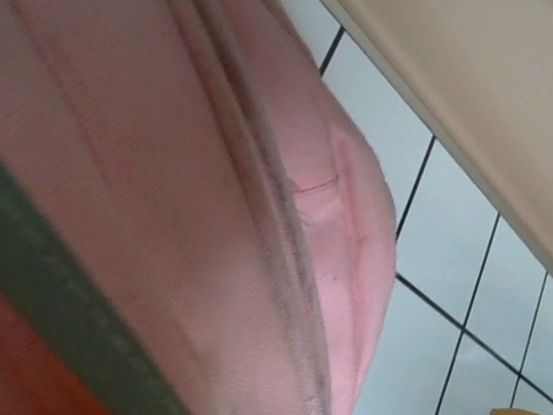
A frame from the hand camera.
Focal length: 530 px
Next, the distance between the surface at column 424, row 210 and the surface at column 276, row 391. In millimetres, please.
Approx. 264 millimeters
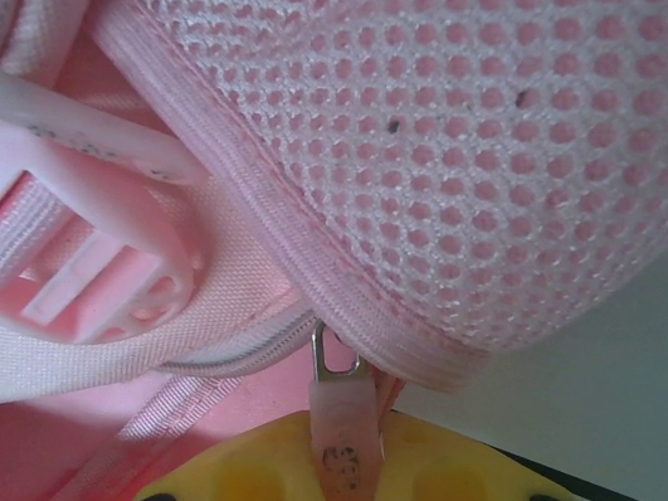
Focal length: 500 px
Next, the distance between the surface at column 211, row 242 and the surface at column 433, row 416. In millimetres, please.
Approx. 78 millimeters
